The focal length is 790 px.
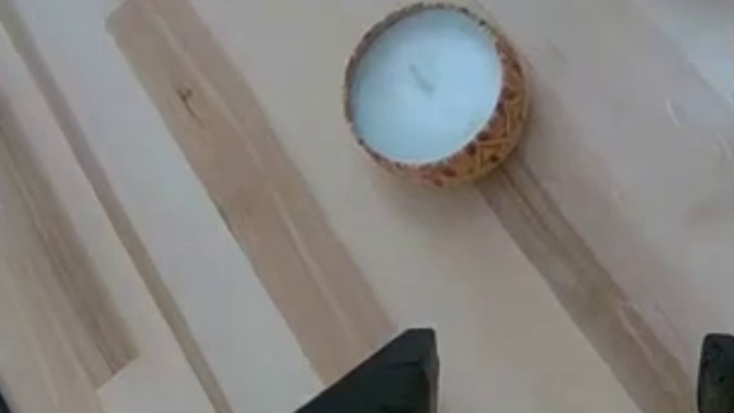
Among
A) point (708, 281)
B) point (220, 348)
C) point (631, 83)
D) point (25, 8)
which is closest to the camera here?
point (708, 281)

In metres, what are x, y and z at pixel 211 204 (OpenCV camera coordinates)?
(-0.062, -0.001, 0.338)

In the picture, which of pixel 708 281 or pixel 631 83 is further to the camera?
pixel 631 83

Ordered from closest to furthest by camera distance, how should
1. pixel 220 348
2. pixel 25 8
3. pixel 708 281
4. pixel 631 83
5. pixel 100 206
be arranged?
pixel 708 281 < pixel 631 83 < pixel 220 348 < pixel 100 206 < pixel 25 8

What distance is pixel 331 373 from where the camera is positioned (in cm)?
30.0

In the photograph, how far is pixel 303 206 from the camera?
0.319 meters

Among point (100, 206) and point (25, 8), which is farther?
point (25, 8)

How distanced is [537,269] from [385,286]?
59 millimetres

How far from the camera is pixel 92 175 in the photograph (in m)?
0.368

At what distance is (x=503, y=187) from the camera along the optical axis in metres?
0.285

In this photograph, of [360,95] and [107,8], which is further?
[107,8]

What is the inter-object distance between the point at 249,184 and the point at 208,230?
0.084 ft

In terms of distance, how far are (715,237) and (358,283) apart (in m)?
0.132

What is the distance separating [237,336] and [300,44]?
0.121 m

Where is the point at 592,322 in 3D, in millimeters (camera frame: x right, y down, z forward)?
(78, 40, 262)

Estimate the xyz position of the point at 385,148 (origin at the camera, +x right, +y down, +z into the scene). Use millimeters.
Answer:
(7, -19, 270)

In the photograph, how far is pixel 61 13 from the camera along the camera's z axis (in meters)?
0.395

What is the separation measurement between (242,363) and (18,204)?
140 mm

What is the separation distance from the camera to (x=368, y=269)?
0.990ft

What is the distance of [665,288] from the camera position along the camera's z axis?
0.253m

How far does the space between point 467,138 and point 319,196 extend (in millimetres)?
80

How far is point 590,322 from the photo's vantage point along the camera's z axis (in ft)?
0.859

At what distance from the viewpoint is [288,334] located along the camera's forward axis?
1.020 feet
